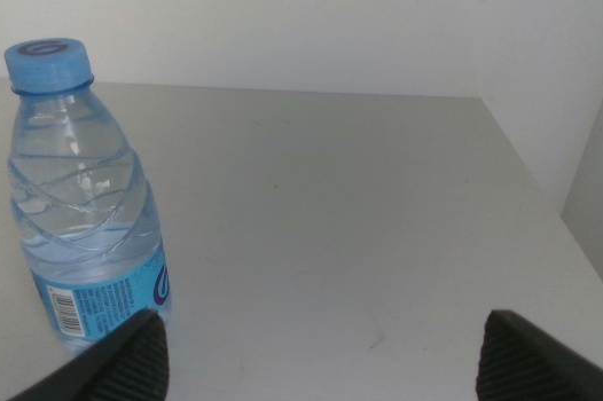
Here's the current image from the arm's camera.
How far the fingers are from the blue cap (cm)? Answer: Around 16.0 cm.
